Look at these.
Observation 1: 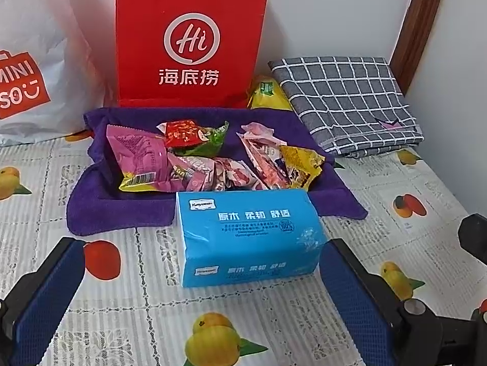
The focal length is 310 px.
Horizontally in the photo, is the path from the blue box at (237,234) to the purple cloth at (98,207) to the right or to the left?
left
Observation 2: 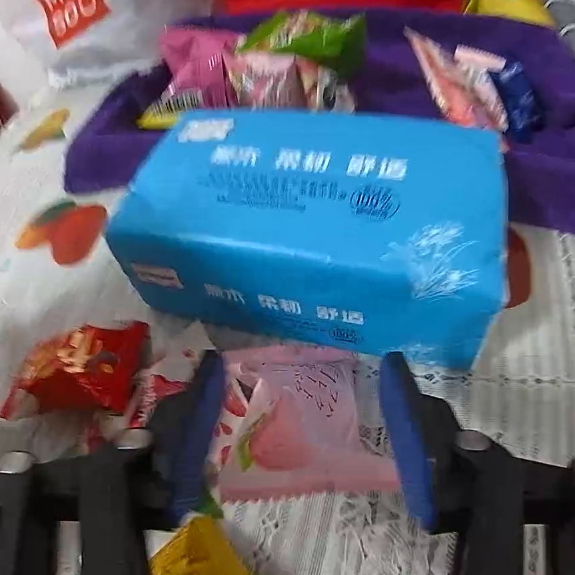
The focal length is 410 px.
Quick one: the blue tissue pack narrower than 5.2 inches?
yes
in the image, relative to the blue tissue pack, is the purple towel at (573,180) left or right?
right
